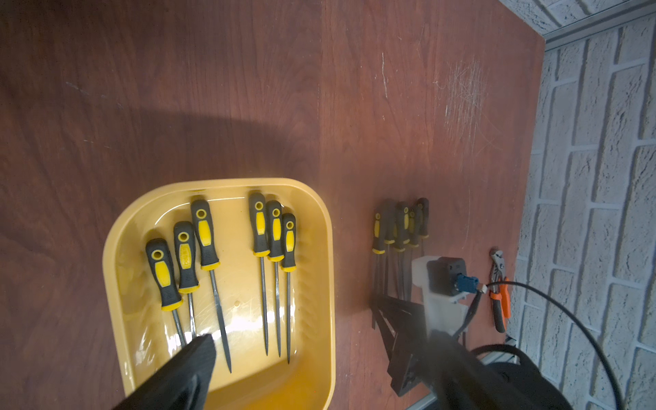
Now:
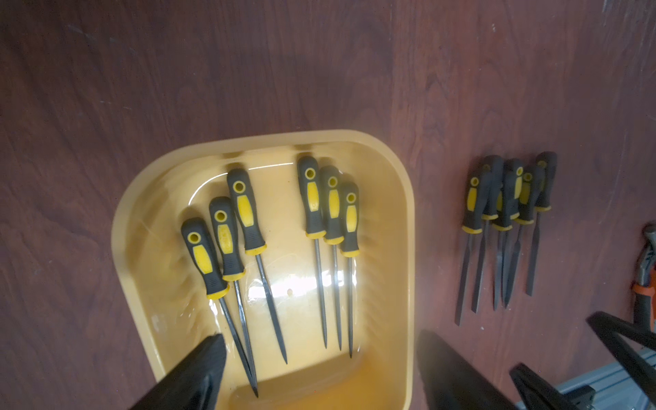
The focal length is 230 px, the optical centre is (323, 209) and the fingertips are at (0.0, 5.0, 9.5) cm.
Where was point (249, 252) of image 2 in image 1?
[204, 268]
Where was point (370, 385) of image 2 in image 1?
[304, 382]
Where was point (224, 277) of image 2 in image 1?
[180, 290]
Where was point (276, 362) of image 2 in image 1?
[221, 372]
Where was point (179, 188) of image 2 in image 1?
[149, 214]
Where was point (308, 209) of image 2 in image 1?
[256, 233]
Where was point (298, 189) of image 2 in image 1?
[249, 217]
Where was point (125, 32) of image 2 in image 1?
[116, 92]
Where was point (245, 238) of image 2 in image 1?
[201, 256]
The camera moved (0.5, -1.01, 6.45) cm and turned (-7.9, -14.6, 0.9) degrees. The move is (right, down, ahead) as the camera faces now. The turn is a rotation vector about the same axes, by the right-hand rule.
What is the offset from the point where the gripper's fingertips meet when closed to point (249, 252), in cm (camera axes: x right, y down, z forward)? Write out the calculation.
In image 1: (204, 268)
Lens distortion: small
Without the rotation = (204, 268) rotated by (7.9, 14.6, -0.9) degrees = (273, 233)
Shift in x = 273 − 249 = 24 px
Pixels from centre = 273 − 323 = -50 px
Depth = (focal length × move right − pixels from centre × move ahead) ÷ shift = (230 × 0.5 − (-50) × 6.45) ÷ 24 = (115 − (-322.5)) ÷ 24 = 437.5 ÷ 24 = 18.2 cm
Right of the camera ≈ -5.9 cm
Down from the camera ≈ 3.2 cm
Offset = (right, down, depth) − fingertips = (-5.9, 3.2, 18.2) − (0.0, 5.0, 9.5) = (-5.9, -1.8, 8.7) cm
Between the fingers? no
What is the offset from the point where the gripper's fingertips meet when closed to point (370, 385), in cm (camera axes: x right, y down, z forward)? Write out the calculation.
In image 1: (304, 382)
Lens distortion: small
Without the rotation = (304, 382) rotated by (7.9, 14.6, -0.9) degrees = (365, 338)
Shift in y = 338 − 385 = -47 px
Pixels from centre = 338 − 209 = 129 px
Depth = (focal length × move down − pixels from centre × move ahead) ÷ shift = (230 × (-1.01) − 129 × 6.45) ÷ (-47) = (-232.3 − 832.05) ÷ (-47) = -1064.35 ÷ (-47) = 22.6 cm
Right of the camera ≈ 4.6 cm
Down from the camera ≈ 16.2 cm
Offset = (right, down, depth) − fingertips = (4.6, 16.2, 22.6) − (0.0, 5.0, 9.5) = (4.6, 11.2, 13.1) cm
Between the fingers? no
